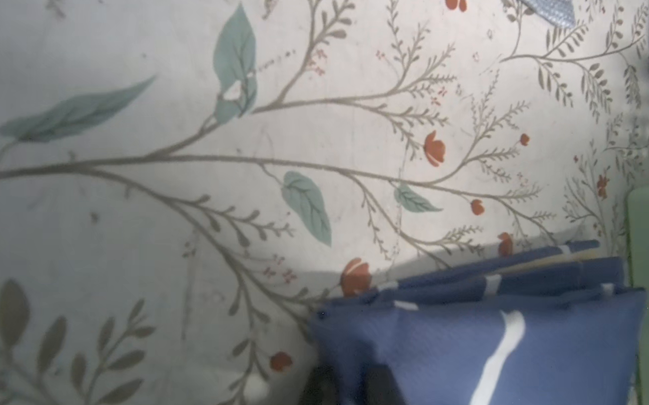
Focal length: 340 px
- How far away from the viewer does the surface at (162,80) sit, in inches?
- 3 inches.
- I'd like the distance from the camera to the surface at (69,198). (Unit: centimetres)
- 7 centimetres.
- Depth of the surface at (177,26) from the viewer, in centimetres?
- 8 centimetres.
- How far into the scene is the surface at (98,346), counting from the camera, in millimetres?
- 75 millimetres.
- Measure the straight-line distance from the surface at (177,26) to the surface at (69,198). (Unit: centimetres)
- 4 centimetres.
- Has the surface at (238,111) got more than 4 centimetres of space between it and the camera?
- Yes.
